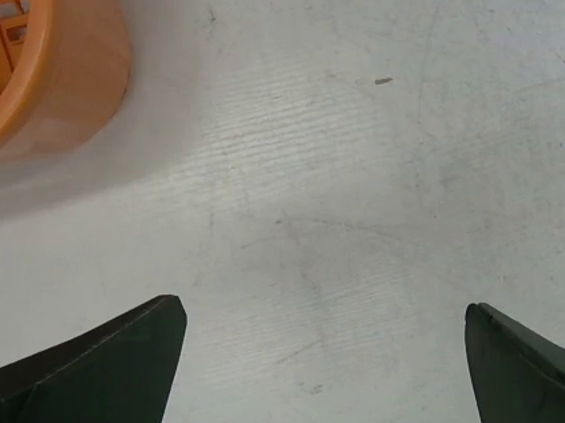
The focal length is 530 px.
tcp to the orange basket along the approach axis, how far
around 13.6 centimeters
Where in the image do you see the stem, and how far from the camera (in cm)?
This image doesn't seem to have a stem in it.
